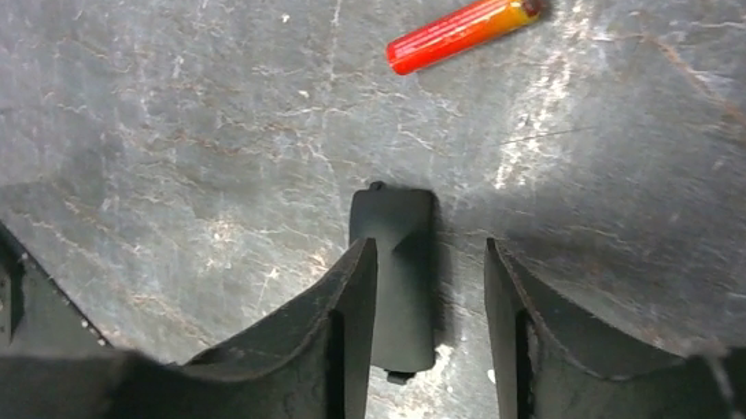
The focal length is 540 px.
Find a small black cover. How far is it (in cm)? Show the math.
Position in the image: (398, 266)
Edges: (392, 186), (392, 371)
Size in the image = 371 - 186 = 185 px
Real size ≈ 5.8 cm
Depth = focal length × real size / size in the image = 540 × 5.8 / 185 = 16.9 cm
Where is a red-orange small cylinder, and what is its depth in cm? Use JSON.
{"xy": [460, 28], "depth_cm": 13.6}
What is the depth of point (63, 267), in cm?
31.8
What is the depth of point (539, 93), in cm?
13.8
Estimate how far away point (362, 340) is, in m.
0.132
